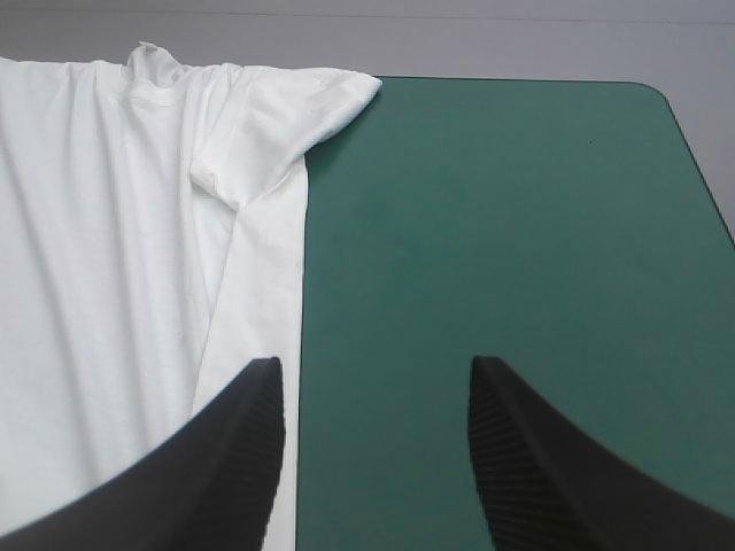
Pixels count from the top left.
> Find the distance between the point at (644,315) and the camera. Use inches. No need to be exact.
17 in
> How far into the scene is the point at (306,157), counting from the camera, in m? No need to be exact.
0.54 m
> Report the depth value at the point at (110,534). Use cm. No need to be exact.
6 cm
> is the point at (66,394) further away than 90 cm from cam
No
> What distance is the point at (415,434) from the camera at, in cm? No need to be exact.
36 cm
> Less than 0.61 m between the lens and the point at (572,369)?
Yes
